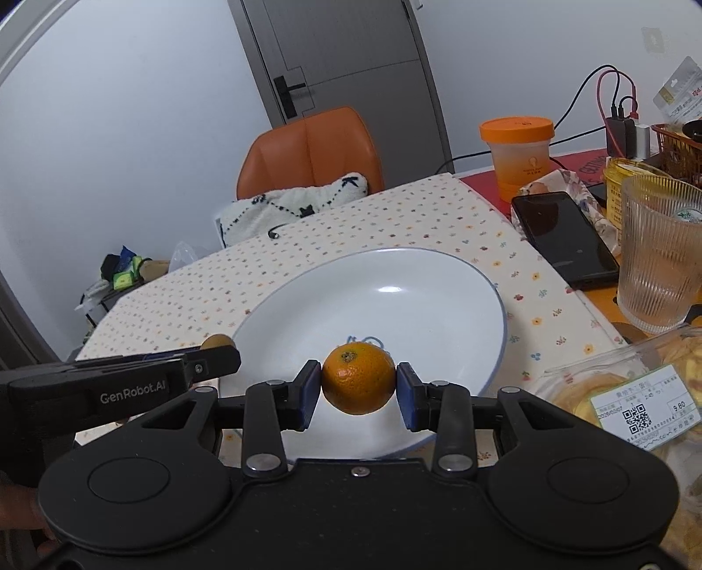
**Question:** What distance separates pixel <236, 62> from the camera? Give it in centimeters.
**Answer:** Maybe 129.9 cm.

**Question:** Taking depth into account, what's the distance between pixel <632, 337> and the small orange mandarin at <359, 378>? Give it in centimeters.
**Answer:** approx 21.1 cm

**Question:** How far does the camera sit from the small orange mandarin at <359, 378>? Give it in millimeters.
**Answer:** Looks like 124 mm.

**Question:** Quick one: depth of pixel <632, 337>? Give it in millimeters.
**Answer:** Around 181 mm.

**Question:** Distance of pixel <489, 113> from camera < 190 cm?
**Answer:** Yes

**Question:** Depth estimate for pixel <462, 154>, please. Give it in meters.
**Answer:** Close to 1.553 m.

